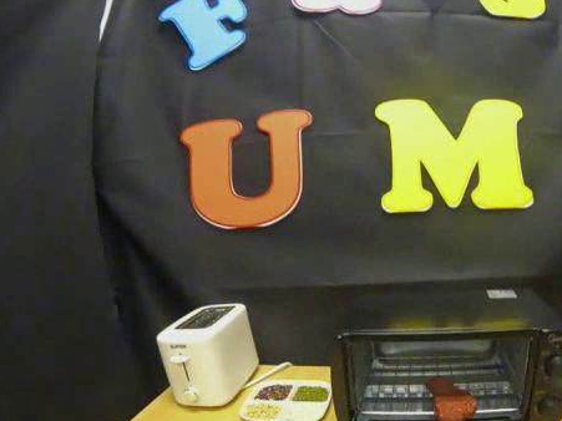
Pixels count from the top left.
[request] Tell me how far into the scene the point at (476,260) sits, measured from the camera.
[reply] 732 millimeters
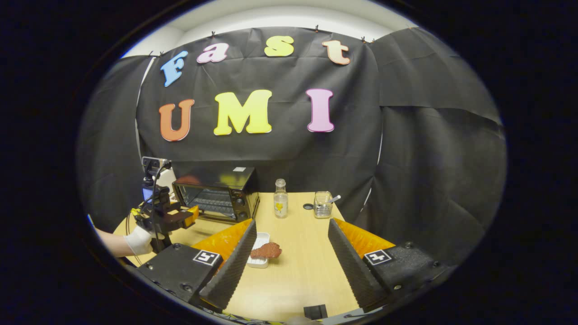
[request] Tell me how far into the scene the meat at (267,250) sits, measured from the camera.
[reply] 313 millimeters
